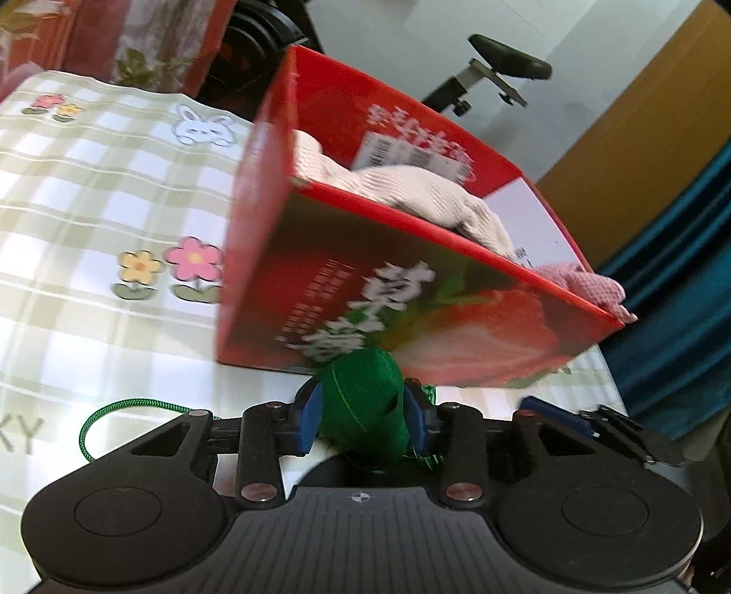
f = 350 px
how far is it the spot at x=242, y=44 to the spot at x=340, y=164
[centimeters] around 76.3 centimeters
Is the spot at x=418, y=327 nearer than 14 centimeters to the camera or not? (Y/N) N
Estimate, in the real 3D scene, the distance from the spot at x=91, y=445 to the spot at x=159, y=161. [centimeters] around 24.0 centimeters
